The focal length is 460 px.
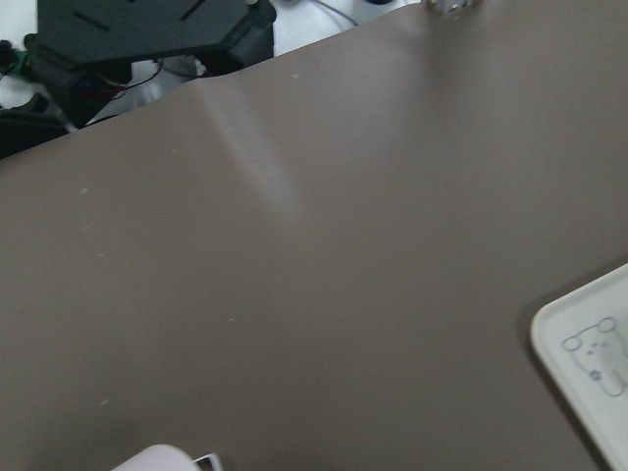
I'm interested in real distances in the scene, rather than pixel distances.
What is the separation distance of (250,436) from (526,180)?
0.381 metres

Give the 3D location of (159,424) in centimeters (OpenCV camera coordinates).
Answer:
(-14.2, 17.0, 41.7)

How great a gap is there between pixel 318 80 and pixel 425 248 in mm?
232

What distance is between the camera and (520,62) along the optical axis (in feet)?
1.763

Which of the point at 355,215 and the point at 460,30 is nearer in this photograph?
the point at 355,215

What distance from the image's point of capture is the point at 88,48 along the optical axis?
0.510 m

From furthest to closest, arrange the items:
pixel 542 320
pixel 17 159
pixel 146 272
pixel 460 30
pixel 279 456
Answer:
pixel 460 30, pixel 17 159, pixel 146 272, pixel 542 320, pixel 279 456

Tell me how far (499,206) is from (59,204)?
468 millimetres

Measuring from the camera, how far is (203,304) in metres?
0.452

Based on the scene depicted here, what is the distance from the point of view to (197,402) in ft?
1.385

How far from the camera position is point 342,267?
1.514 ft

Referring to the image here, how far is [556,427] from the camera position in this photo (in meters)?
0.411

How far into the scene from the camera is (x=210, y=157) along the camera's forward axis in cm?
50.2

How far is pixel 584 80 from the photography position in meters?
0.528

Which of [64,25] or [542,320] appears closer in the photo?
[542,320]

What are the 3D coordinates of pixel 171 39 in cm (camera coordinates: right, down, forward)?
(-16.3, -22.6, 52.0)

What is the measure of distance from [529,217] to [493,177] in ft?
0.185

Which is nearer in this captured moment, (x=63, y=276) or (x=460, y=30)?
(x=63, y=276)

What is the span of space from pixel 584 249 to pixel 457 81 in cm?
23.1

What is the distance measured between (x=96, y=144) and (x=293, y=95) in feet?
0.751

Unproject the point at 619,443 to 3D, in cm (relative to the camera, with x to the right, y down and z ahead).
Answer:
(27.2, 18.3, 40.3)

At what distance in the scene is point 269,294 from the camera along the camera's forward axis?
0.454m

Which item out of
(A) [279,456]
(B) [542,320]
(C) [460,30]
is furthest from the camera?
(C) [460,30]
